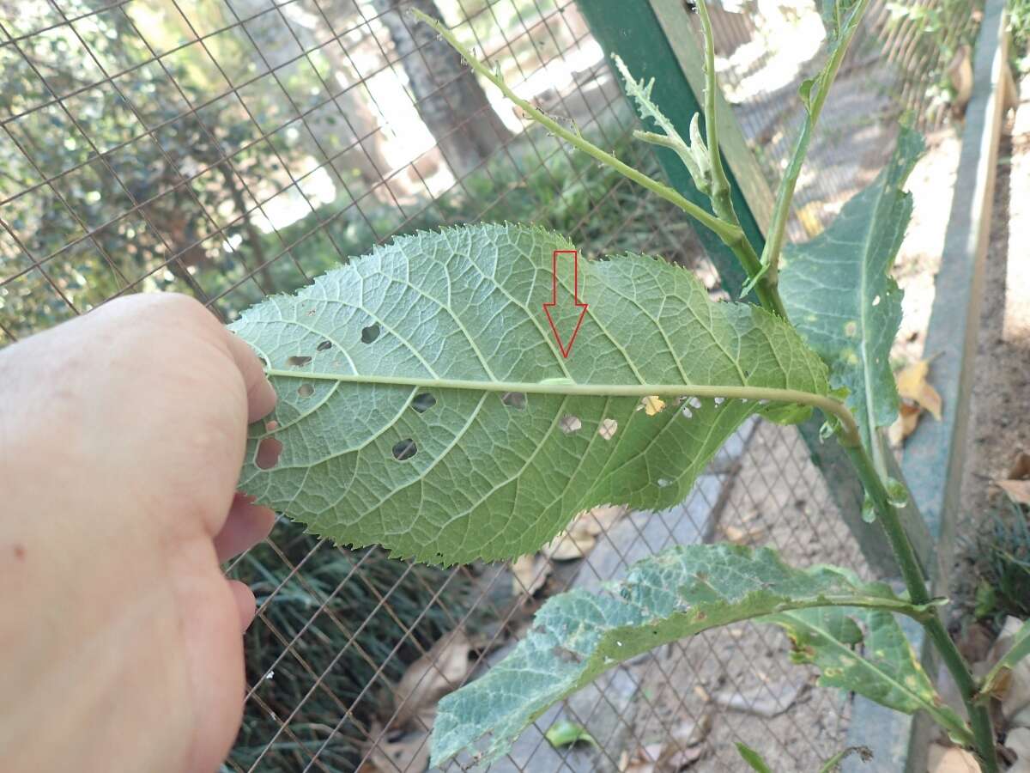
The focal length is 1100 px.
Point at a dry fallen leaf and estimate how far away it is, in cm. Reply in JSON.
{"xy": [433, 676], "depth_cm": 64.9}
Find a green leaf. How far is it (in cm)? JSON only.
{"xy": [454, 373], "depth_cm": 26.7}
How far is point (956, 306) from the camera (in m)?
0.624
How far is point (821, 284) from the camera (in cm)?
41.1
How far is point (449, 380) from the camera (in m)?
0.267
